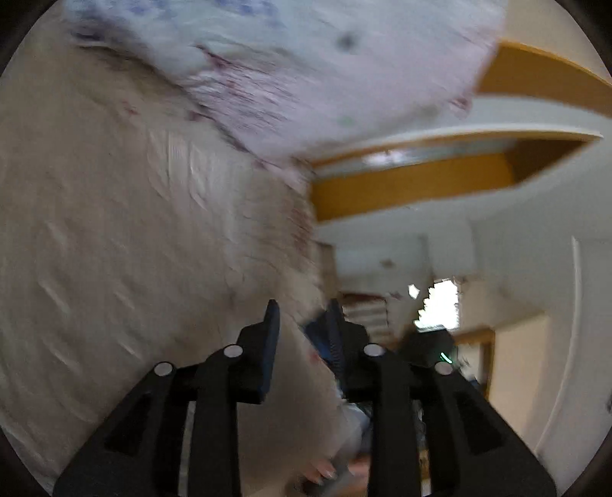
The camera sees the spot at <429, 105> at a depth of 24 cm.
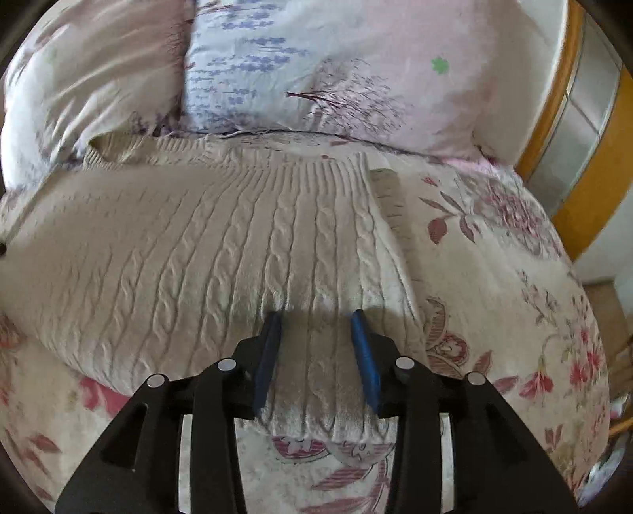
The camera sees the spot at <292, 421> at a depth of 8 cm.
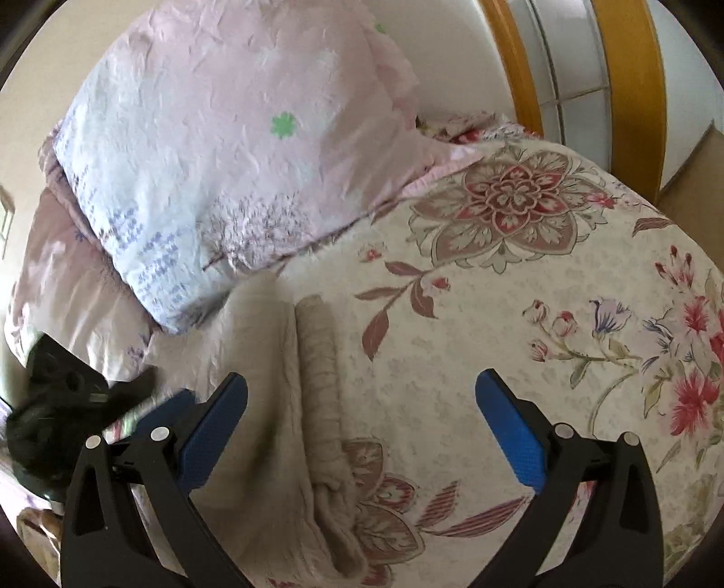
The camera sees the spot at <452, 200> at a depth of 24 cm.
